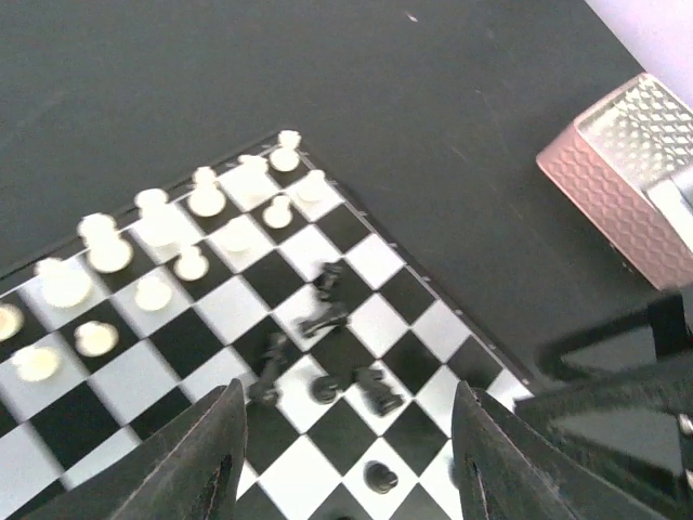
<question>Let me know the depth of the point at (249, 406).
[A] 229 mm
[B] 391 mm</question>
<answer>A</answer>
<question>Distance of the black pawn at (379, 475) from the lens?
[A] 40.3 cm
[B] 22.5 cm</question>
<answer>B</answer>
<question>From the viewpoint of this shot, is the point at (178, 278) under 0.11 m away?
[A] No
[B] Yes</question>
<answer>A</answer>
